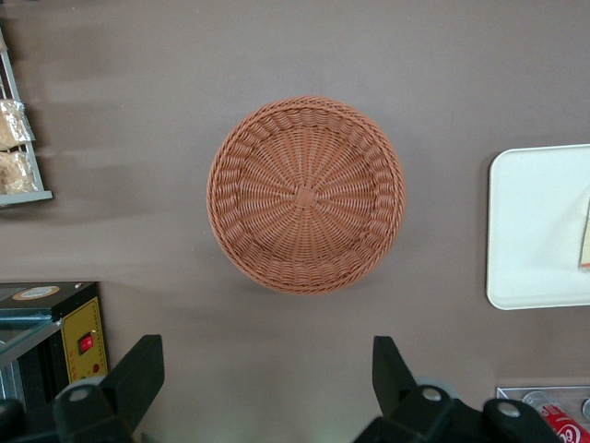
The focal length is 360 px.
### For a robot that picked up the round reddish-brown wicker basket located at (306, 189), which way would it carry it to reach the tray located at (539, 185), left or right in the frame?
Right.

### Is the round reddish-brown wicker basket located at (306, 189) too wide relative to a 10cm gripper opening? Write 1 for yes and 0 for no.
1

